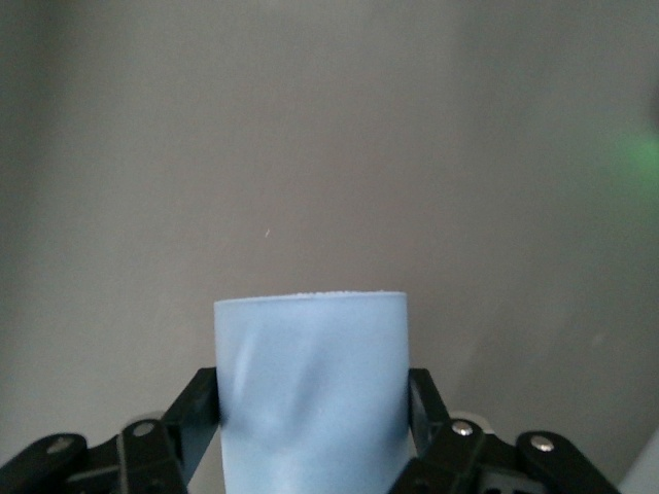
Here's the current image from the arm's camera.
Q: Estimate the real-world distance between pixel (621,202) and the cup at pixel (311,391).
A: 0.600 m.
Q: How far does the camera sit from the cup at pixel (311,391)?
A: 0.126 m.
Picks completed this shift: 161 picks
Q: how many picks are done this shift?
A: 161 picks are done this shift.
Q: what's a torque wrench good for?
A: It tightens a bolt or nut to a set torque.
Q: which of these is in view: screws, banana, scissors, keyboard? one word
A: Screws
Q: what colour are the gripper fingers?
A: The gripper fingers are black.
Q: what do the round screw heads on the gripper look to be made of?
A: Shiny metal
